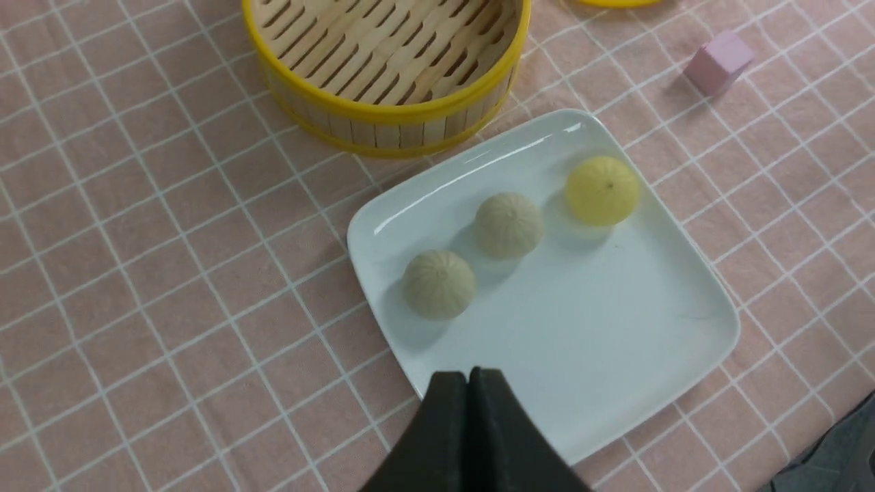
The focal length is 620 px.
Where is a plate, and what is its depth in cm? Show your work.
Position in the image: (599, 318)
Edges: (449, 159), (629, 429)
Size in the image = √((629 − 449)² + (429 − 159)²) = 324 px
Physical size ≈ 23.9 cm
Distance = focal length × physical size / size in the image = 620 × 23.9 / 324 = 45.7 cm
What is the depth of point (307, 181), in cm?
48.8
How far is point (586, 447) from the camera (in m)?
0.425
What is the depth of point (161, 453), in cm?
41.2
